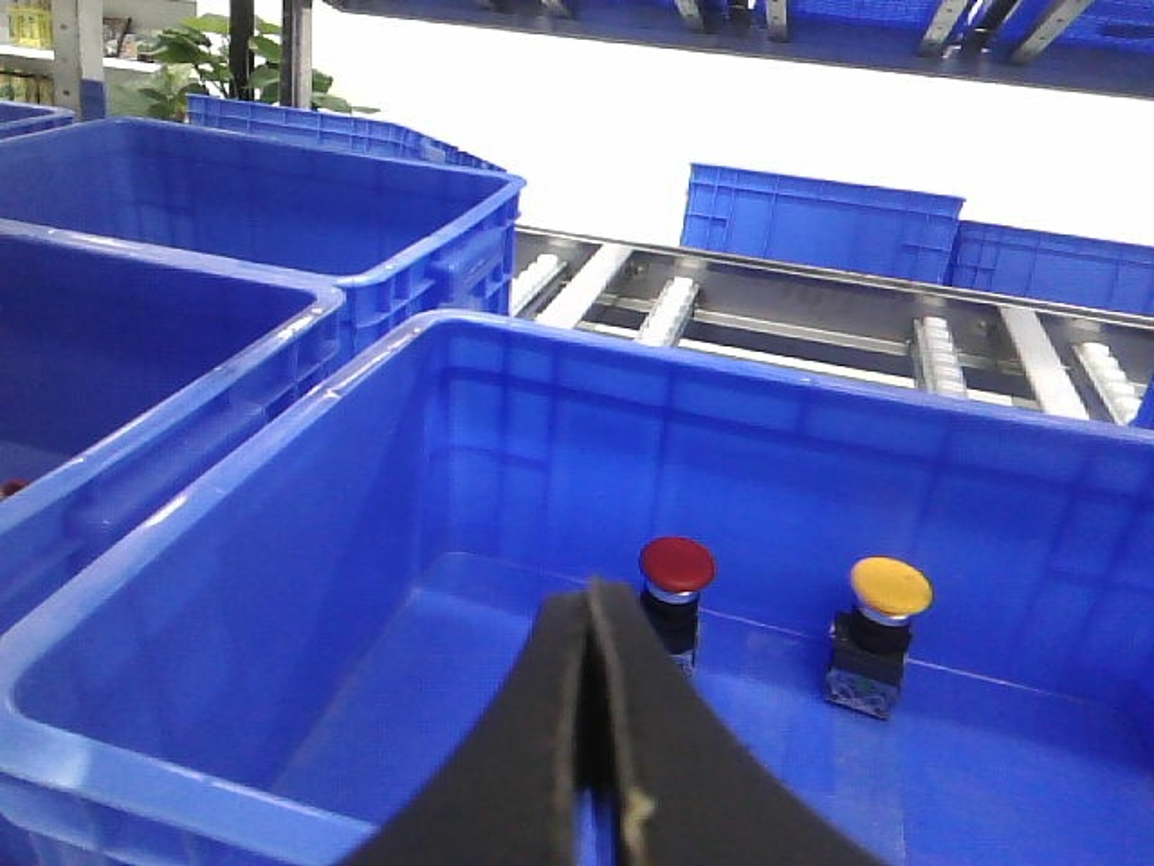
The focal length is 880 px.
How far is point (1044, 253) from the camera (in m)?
1.37
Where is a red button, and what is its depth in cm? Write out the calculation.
Pixel: (678, 563)
Edges: (641, 563), (714, 563)
Size in the image = 714 - 641 = 73 px
Physical size: about 3.6 cm
Distance = focal length * physical size / size in the image = 880 * 3.6 / 73 = 43.4 cm
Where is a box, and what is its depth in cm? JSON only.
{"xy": [242, 690], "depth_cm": 34.6}
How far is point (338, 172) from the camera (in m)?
0.80
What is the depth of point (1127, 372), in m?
0.93
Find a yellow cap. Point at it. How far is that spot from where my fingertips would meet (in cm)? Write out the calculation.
Where the fingertips would meet: at (589, 654), depth: about 11.7 cm
Yellow cap: at (888, 585), depth: about 42.3 cm
Forward = object depth - fingertip depth = 42.3 - 11.7 = 30.6 cm
Right of the fingertips: about 14.4 cm
Down from the fingertips: about 5.0 cm
Total distance = sqrt(forward^2 + right^2 + down^2) = sqrt(30.6^2 + 14.4^2 + 5.0^2) = 34.2 cm
